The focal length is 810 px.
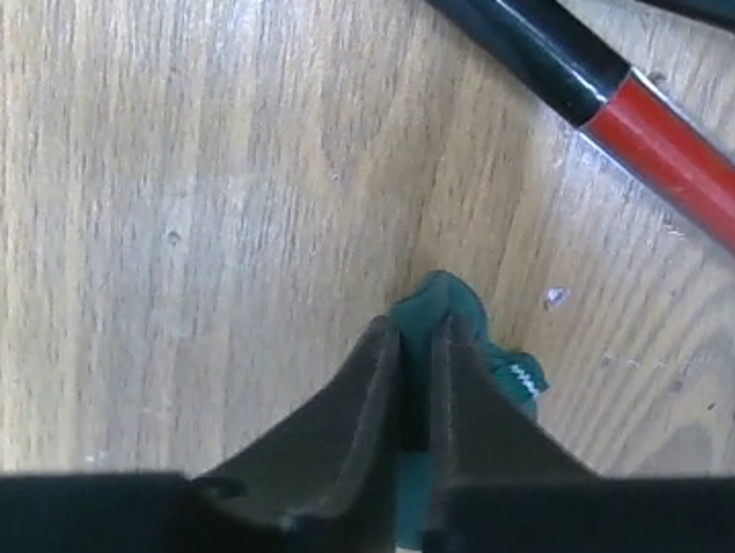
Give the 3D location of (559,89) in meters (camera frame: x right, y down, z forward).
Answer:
(0.030, -0.030, 0.124)

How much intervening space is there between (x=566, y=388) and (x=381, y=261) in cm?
4.4

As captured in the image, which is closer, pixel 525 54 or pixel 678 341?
pixel 525 54

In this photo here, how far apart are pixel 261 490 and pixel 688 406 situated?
107 millimetres

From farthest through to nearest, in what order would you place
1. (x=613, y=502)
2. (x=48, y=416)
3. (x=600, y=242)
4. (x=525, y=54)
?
(x=48, y=416)
(x=600, y=242)
(x=525, y=54)
(x=613, y=502)

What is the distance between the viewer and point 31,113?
145 mm

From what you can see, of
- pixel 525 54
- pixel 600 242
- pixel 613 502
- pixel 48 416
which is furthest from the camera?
pixel 48 416

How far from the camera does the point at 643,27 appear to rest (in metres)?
0.129

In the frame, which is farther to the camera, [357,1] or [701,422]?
[701,422]

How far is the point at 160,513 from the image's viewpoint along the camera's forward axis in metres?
0.035

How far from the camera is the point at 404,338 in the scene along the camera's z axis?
13.5 centimetres

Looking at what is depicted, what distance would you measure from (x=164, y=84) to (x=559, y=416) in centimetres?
9.6

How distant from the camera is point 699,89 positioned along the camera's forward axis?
0.432ft

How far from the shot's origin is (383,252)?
148 mm

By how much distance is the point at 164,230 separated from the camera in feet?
0.494

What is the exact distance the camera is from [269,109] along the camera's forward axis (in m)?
0.140

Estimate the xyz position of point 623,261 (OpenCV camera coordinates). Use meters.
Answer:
(0.047, -0.003, 0.144)

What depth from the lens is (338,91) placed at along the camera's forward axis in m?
0.138

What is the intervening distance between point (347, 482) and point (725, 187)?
8.7cm

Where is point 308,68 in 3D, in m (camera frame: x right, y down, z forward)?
(-0.010, -0.036, 0.137)

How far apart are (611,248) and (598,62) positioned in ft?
0.122

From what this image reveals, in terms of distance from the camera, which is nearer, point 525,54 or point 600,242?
point 525,54

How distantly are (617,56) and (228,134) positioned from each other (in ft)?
0.222
